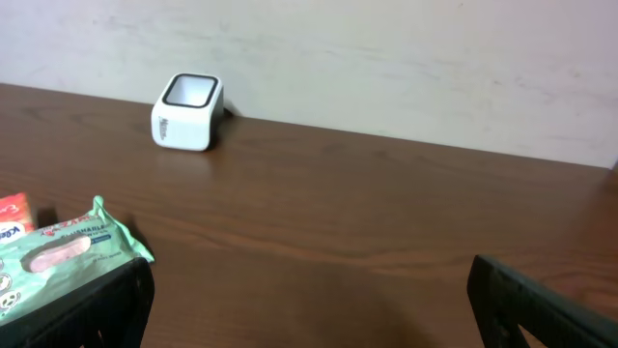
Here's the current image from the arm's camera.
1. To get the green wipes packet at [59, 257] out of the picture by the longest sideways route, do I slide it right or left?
Right.
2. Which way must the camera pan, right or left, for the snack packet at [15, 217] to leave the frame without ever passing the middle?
Right.
